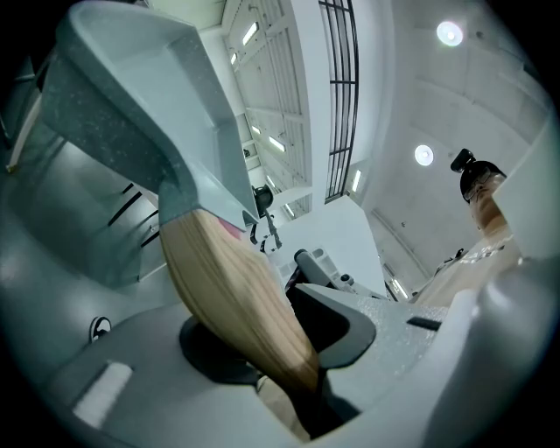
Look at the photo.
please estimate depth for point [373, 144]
315.4 centimetres from the camera.

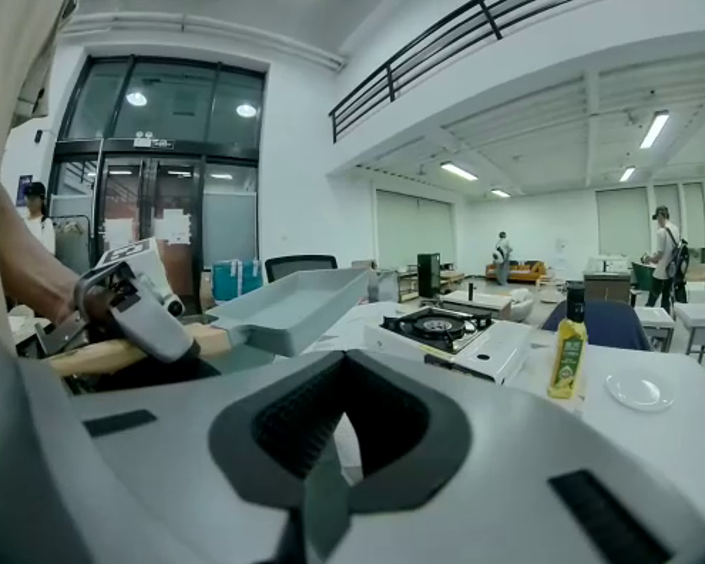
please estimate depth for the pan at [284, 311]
35.3 centimetres from the camera.

